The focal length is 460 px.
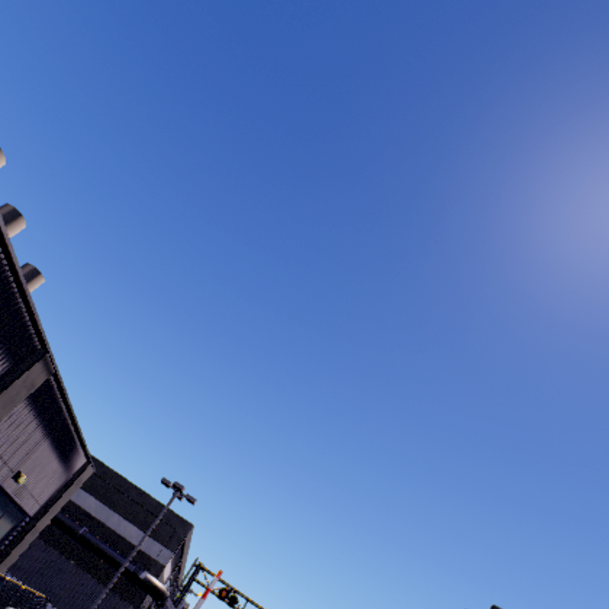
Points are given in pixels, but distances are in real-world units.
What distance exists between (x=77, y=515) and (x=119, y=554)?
193 inches

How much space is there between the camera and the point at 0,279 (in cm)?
869

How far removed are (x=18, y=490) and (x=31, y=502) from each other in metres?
1.51

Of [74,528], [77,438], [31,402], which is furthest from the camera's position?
[74,528]

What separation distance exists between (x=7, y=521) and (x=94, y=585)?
18547 mm

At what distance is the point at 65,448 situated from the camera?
14926mm

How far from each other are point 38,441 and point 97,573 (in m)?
26.3

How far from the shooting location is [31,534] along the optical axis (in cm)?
1539

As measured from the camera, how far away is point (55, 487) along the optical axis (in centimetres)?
1579

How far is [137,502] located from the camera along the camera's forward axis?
36008 millimetres

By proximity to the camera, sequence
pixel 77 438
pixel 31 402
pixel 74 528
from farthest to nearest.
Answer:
pixel 74 528 → pixel 77 438 → pixel 31 402

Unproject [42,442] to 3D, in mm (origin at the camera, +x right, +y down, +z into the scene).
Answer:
(-7771, 4141, 13328)

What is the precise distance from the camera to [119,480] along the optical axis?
1442 inches

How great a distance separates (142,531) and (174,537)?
2519mm

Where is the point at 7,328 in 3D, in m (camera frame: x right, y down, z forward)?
(-6.24, 0.54, 9.54)

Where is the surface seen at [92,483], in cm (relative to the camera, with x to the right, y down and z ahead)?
(-1719, 1454, 3623)

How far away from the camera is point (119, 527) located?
34.8 metres

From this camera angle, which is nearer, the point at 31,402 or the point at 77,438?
the point at 31,402

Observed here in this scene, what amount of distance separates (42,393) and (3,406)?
5.26ft

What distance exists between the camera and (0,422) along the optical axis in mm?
10962

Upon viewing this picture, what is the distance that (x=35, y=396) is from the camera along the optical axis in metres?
11.8
